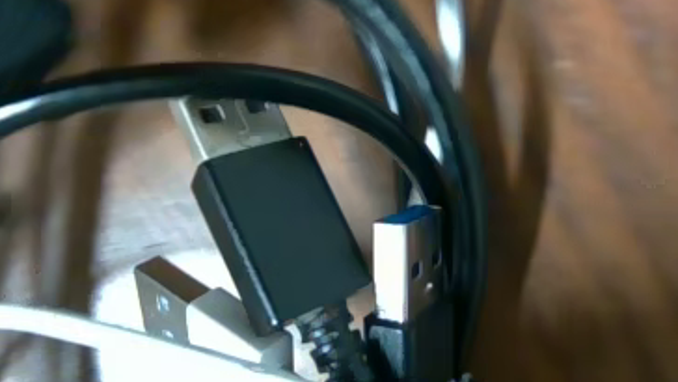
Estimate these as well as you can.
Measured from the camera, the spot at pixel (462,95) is 9.4 cm away.
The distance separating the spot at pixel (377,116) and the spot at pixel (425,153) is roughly 0.9 cm.
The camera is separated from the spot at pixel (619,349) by 9.0 cm.
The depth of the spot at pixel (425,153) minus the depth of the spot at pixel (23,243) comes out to -2.1 cm.
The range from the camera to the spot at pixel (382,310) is 8.1 cm.
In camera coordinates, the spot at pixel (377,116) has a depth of 8.6 cm.
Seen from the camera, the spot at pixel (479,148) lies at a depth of 9.4 cm.
